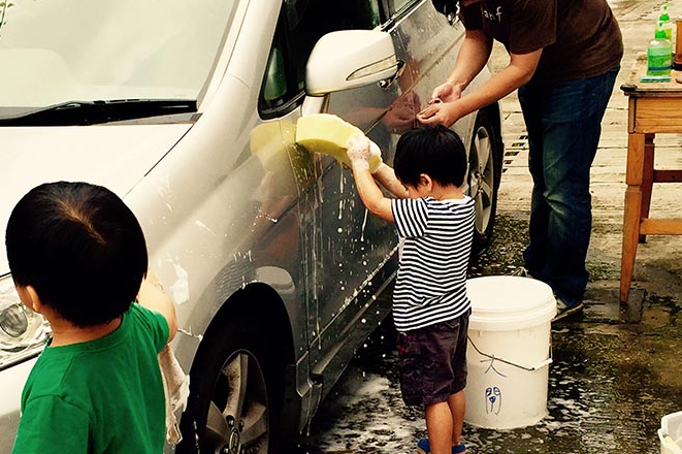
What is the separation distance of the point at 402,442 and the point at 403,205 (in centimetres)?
103

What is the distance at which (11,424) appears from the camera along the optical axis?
2.55 m

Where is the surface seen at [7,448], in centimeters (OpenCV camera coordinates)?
(-73, 49, 254)

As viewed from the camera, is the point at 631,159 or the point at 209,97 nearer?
the point at 209,97

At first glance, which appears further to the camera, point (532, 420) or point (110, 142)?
point (532, 420)

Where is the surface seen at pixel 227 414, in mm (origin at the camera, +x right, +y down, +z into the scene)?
(-321, 529, 3308)

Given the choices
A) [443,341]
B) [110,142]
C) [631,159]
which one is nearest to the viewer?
[110,142]

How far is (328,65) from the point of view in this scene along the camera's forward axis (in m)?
3.69

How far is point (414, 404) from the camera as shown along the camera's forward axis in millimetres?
3955

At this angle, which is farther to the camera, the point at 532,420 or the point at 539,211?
the point at 539,211

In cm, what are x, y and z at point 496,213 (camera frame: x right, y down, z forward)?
(92, -8, 706)

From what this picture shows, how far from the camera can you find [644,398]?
15.2 feet

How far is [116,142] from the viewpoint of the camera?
10.4 feet

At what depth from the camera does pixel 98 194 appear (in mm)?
1990

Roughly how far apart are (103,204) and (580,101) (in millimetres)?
3586

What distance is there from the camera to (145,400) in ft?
7.20

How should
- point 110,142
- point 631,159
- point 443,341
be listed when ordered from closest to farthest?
point 110,142 < point 443,341 < point 631,159

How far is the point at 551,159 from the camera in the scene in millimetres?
5355

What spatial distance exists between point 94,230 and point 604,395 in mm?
3171

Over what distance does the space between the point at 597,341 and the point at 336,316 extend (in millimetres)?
1641

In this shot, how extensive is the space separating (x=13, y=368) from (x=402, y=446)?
2027 mm

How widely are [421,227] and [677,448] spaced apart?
3.31 feet

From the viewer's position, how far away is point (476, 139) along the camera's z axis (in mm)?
5851
